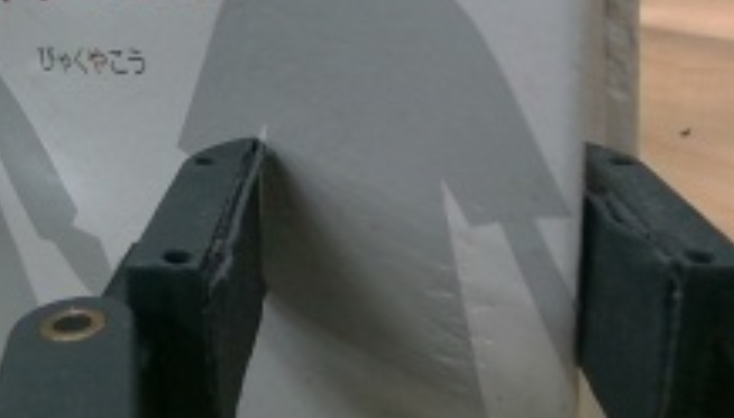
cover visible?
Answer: Yes
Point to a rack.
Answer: I don't see a rack.
